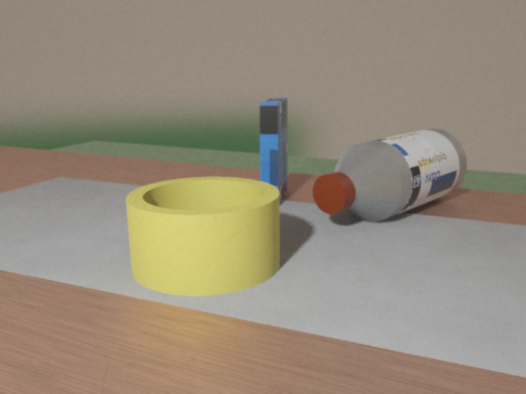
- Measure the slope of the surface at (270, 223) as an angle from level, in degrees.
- 90°
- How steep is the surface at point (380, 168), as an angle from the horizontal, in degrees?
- 56°
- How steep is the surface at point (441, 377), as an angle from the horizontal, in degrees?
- 0°
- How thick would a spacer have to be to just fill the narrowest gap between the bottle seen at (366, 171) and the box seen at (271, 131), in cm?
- 5.1 cm
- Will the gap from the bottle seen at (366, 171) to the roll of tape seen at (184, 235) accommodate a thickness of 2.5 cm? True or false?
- true
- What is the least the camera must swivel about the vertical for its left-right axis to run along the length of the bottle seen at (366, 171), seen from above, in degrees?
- 45°
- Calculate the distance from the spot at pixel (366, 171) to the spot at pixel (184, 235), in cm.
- 16.6 cm
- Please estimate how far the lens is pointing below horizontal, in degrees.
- 15°
